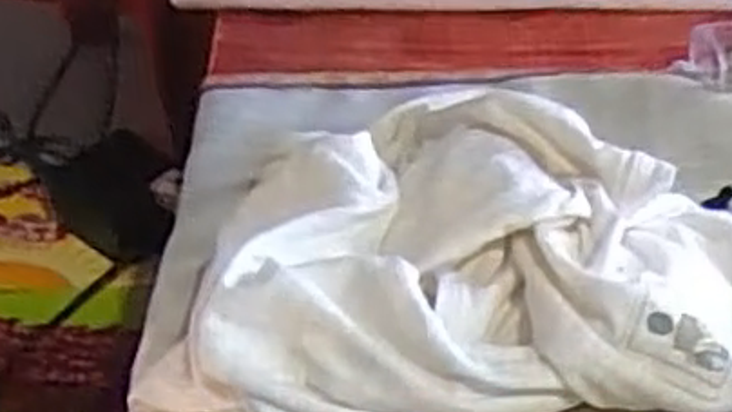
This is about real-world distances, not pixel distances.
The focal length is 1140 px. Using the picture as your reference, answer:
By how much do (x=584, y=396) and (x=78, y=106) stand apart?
0.793m

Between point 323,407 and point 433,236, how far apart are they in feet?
0.265

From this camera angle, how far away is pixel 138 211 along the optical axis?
1057 millimetres

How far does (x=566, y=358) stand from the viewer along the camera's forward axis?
1.210 feet

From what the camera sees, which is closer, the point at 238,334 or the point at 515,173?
the point at 238,334

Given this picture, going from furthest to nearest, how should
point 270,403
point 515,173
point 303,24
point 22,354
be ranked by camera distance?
point 22,354
point 303,24
point 515,173
point 270,403

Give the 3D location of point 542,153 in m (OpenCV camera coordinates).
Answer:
(0.067, -0.020, 0.429)

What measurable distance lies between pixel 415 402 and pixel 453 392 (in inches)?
0.49

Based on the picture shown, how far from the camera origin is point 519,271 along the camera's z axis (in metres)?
0.395

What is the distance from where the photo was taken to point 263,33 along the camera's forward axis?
0.650 metres

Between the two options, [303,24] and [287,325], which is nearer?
[287,325]

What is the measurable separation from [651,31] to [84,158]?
637 mm

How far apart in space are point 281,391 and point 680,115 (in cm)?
25.4

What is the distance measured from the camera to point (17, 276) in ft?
2.879

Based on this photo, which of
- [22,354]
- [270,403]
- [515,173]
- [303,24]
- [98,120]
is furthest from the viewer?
[98,120]

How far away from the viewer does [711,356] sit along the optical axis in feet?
1.206

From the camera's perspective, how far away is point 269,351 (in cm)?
37.4

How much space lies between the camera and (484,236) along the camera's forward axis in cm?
40.0

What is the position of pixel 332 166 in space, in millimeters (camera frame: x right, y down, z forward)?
(-12, -15, 432)

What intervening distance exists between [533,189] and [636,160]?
0.044 m

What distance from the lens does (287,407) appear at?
1.205 feet

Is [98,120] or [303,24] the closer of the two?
[303,24]

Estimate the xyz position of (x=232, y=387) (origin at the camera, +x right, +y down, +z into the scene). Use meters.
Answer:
(-0.042, 0.058, 0.370)
